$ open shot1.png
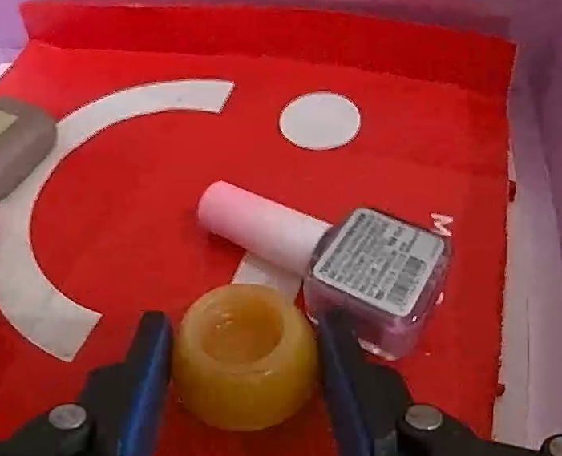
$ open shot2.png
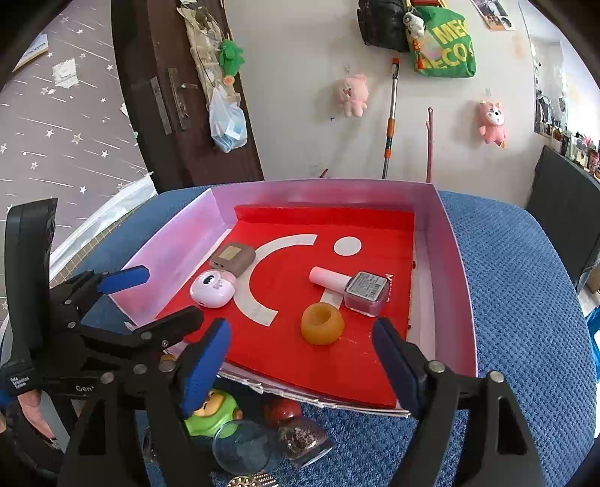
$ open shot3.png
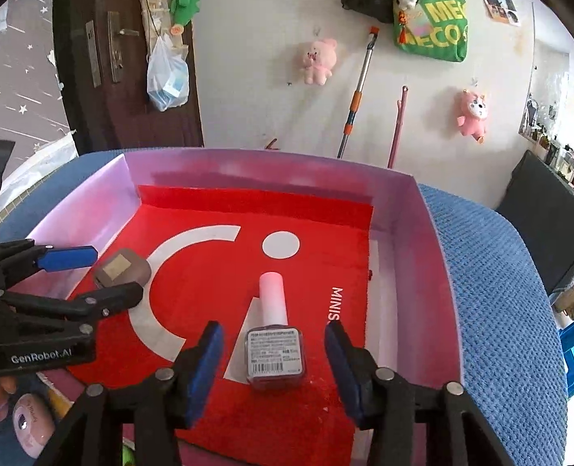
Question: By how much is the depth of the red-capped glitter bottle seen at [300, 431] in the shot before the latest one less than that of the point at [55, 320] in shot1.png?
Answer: 3.1 cm

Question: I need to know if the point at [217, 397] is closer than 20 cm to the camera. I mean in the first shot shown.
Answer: Yes

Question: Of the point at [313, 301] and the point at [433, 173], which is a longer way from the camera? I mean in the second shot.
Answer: The point at [433, 173]

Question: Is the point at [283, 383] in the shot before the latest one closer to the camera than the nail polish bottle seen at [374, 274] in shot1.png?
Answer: No

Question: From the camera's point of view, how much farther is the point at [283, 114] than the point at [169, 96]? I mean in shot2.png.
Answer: 63.3 cm

